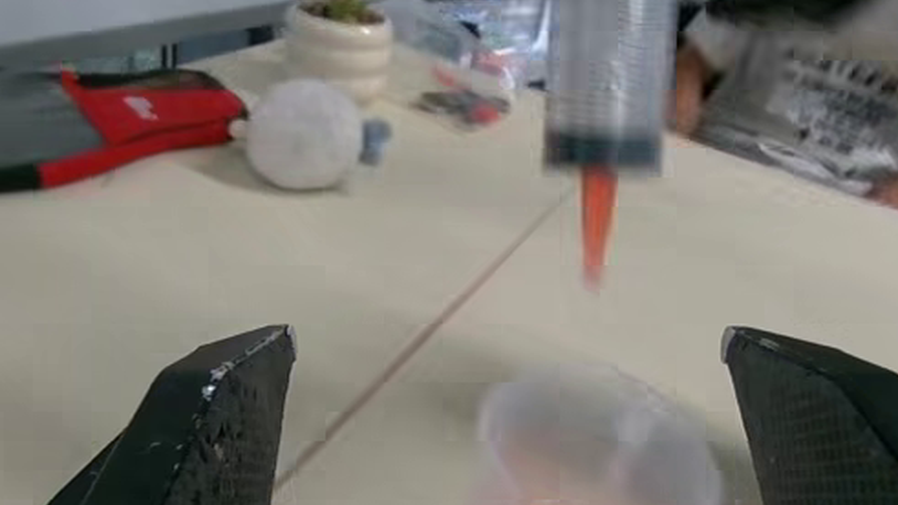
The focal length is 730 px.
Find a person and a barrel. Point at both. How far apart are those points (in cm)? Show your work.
Person: at (845, 75), depth ≈ 105.8 cm
Barrel: at (606, 4), depth ≈ 19.5 cm
Difference across the image ≈ 60.7 cm
Depth difference = 105.8 − 19.5 = 86.3 cm
Total distance = √(difference across the image² + depth difference²) = √(60.7² + 86.3²) = 105.5 cm
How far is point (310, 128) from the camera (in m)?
0.472
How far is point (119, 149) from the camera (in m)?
0.473
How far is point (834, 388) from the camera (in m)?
0.075
